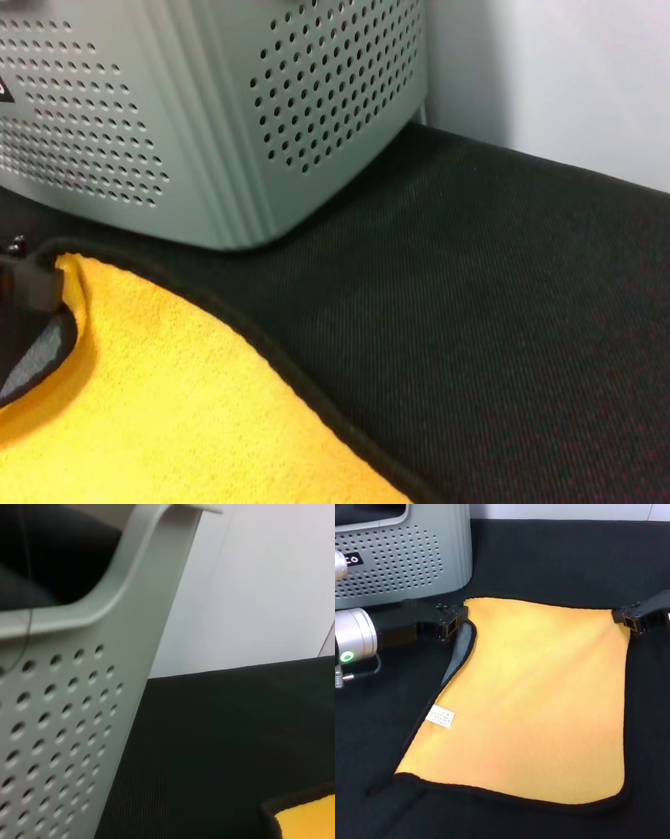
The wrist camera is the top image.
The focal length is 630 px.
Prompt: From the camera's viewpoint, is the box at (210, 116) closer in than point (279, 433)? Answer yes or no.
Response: no

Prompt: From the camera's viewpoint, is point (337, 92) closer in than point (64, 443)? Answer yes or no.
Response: no

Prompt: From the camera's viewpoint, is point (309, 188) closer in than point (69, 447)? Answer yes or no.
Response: no

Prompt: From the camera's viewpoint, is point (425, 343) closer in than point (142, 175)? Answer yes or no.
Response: yes

